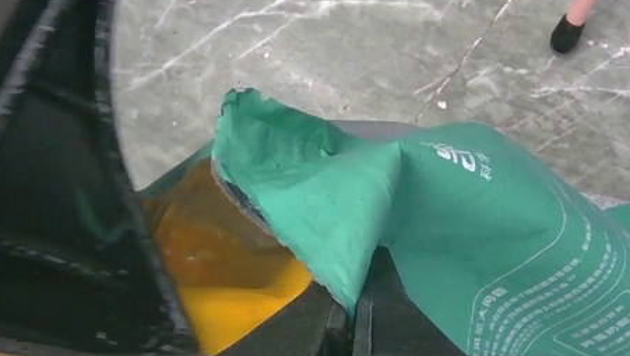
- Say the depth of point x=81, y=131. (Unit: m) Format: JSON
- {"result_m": 0.165}
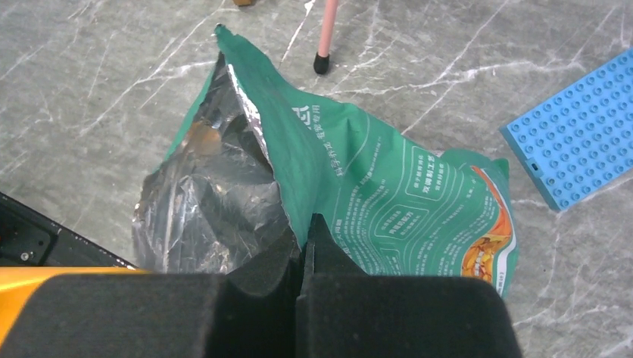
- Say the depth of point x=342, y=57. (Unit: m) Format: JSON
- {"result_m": 0.437}
